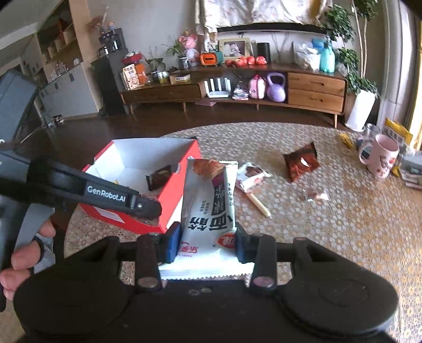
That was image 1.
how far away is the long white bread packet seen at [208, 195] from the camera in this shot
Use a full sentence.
The long white bread packet seen at [208, 195] lies at roughly 5.9 inches from the camera.
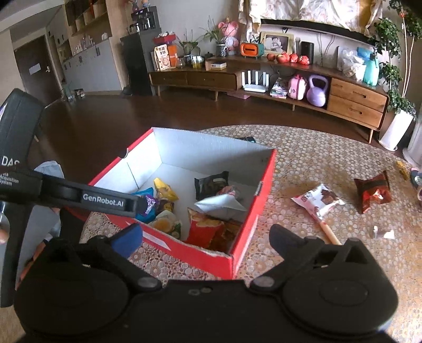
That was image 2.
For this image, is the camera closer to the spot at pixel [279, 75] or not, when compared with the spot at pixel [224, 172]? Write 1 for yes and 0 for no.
0
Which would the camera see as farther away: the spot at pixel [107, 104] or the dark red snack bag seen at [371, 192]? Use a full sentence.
Of the pair the spot at pixel [107, 104] and the dark red snack bag seen at [371, 192], the one farther out is the spot at pixel [107, 104].
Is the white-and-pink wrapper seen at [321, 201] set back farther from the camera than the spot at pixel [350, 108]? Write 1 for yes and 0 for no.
0
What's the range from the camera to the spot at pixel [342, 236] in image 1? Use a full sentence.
The spot at pixel [342, 236] in image 1 appears at a camera distance of 12.2 inches.
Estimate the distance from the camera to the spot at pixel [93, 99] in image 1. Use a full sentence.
The spot at pixel [93, 99] in image 1 lies at roughly 100.3 inches from the camera.
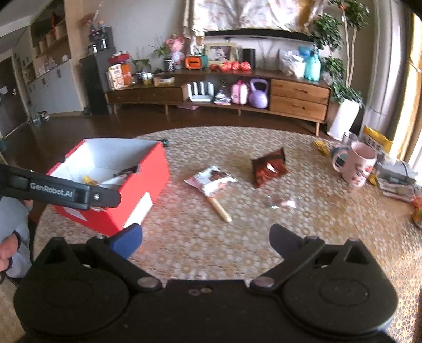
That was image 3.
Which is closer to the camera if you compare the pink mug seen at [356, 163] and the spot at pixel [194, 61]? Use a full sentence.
Of the two, the pink mug seen at [356, 163] and the spot at pixel [194, 61], the one nearest the camera is the pink mug seen at [356, 163].
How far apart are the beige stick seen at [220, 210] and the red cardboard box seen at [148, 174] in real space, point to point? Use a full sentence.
The estimated distance from the red cardboard box seen at [148, 174] to the beige stick seen at [220, 210] is 6.5 inches.
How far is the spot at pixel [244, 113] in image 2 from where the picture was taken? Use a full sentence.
The depth of the spot at pixel [244, 113] in image 2 is 67.3 inches.
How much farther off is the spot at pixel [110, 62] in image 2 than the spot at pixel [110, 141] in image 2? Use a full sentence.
Compared with the spot at pixel [110, 141] in image 2, the spot at pixel [110, 62] in image 2 is farther from the lens by 25.2 inches.
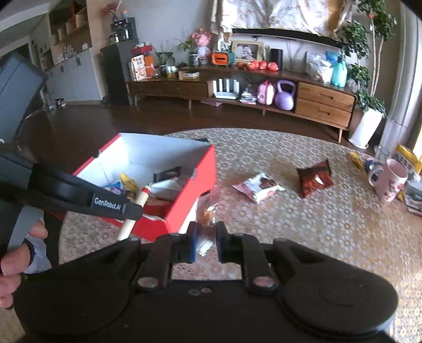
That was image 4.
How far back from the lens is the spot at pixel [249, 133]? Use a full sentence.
Seen from the camera, the spot at pixel [249, 133] lies at a depth of 25.6 inches.
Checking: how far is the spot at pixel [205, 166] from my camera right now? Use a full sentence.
Relative to the camera, the spot at pixel [205, 166] sits at a depth of 15.5 inches.
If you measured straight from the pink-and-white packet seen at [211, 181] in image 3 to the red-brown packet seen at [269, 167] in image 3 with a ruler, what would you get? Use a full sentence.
The segment joining the pink-and-white packet seen at [211, 181] in image 3 and the red-brown packet seen at [269, 167] in image 3 has a length of 5.3 inches.
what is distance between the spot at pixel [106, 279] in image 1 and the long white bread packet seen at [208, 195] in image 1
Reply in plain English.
Straight-line distance, the spot at pixel [106, 279] in image 1 to the long white bread packet seen at [208, 195] in image 1: 4.1 inches.
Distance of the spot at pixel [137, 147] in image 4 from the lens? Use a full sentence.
Relative to the camera, the spot at pixel [137, 147] in image 4 sits at a depth of 20.1 inches.
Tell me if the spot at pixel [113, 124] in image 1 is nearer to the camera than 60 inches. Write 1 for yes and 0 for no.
0
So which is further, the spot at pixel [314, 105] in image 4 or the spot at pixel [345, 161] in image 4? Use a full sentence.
Of the pair the spot at pixel [314, 105] in image 4 and the spot at pixel [345, 161] in image 4, the one farther out is the spot at pixel [314, 105] in image 4.
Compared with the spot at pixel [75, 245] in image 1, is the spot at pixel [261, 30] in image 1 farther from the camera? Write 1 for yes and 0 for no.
1
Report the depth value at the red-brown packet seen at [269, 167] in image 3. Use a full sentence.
Looking through the camera, the red-brown packet seen at [269, 167] in image 3 is about 16.9 inches away.
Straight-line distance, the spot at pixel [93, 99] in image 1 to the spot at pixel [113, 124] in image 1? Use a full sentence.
The straight-line distance between the spot at pixel [93, 99] in image 1 and the spot at pixel [113, 124] in image 1 is 31.1 inches.
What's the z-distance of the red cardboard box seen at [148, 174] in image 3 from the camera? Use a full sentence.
Looking through the camera, the red cardboard box seen at [148, 174] in image 3 is about 15.5 inches away.
